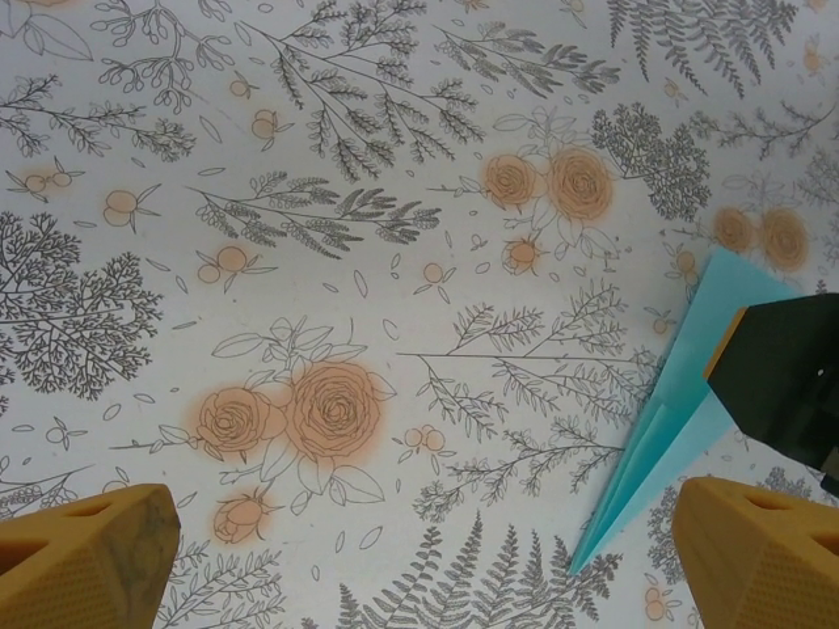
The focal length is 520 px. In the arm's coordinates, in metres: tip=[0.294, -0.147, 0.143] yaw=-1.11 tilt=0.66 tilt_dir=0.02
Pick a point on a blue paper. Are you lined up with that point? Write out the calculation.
Blue paper: pixel (683, 418)
Going straight down, the gripper lands at: (326, 439)
Error right in the picture ≈ 0.191 m
Error up in the picture ≈ 0.002 m
Picture right, in the arm's axes = (cos(yaw), sin(yaw)) = (cos(-1.11), sin(-1.11)) = (0.445, -0.896)
Picture up, in the arm's axes = (-sin(yaw), cos(yaw)) = (0.896, 0.445)
Move = error right × picture right + error up × picture up = 0.191 × (0.445, -0.896) + 0.002 × (0.896, 0.445) = (0.087, -0.170) m
Target = tip + move = (0.294, -0.147) + (0.087, -0.170) = (0.381, -0.317) m
Distance to move = √(0.087² + (-0.170)²) = 0.191 m
Lined up (within 0.02 m)? 0.191 ≥ 0.02, so no
